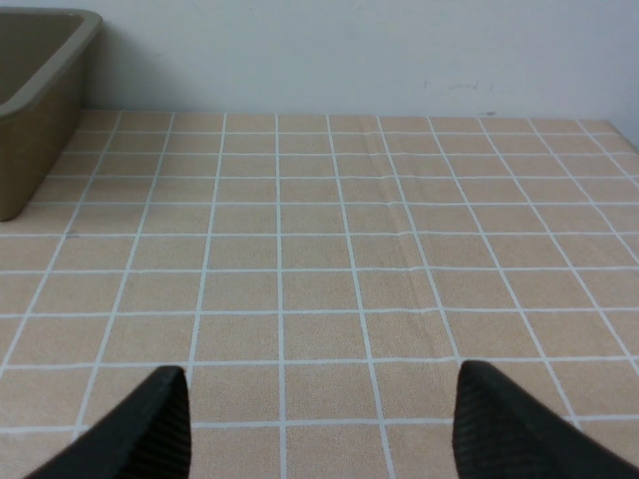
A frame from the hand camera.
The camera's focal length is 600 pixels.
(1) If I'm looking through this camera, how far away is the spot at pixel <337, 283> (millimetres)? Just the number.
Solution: 380
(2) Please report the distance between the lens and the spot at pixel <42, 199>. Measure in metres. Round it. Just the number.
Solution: 0.44
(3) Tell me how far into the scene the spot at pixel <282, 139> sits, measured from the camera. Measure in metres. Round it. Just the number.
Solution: 0.54
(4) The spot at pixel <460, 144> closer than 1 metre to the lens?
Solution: yes
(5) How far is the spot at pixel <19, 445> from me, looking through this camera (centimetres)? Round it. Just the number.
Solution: 27
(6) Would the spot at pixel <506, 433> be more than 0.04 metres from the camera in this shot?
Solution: yes
